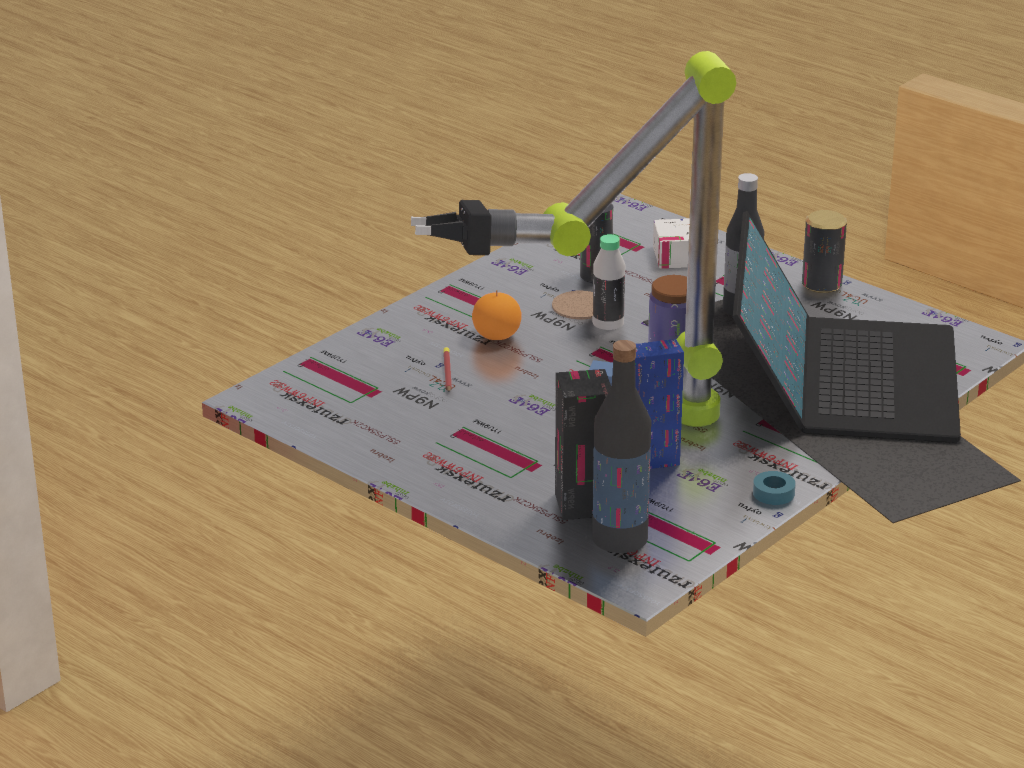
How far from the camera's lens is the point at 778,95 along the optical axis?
6898 millimetres

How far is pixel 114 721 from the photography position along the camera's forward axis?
4381 millimetres

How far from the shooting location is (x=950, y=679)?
4483mm

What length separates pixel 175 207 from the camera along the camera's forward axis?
20.556 feet

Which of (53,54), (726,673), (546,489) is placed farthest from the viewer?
(53,54)

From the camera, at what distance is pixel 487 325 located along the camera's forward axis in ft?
12.034

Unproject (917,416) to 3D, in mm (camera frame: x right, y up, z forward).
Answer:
(597, -48, 3475)

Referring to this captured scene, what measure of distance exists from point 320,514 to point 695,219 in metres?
1.856

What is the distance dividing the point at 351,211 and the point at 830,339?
275.3 cm

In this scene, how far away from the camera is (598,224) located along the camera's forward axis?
3812 mm

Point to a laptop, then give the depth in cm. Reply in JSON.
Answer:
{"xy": [845, 359], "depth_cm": 362.0}

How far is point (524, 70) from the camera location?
23.187 ft

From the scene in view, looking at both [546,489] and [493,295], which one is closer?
[546,489]

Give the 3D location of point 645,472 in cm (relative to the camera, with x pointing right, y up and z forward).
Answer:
(17.8, -11.8, 314.8)

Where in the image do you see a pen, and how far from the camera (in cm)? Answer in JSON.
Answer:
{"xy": [447, 369], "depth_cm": 360.9}

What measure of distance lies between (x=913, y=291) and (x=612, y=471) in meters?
2.863

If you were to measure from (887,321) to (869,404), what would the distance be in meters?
0.264

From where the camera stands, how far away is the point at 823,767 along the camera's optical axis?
4259 millimetres

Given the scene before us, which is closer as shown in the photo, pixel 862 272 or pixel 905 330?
pixel 905 330
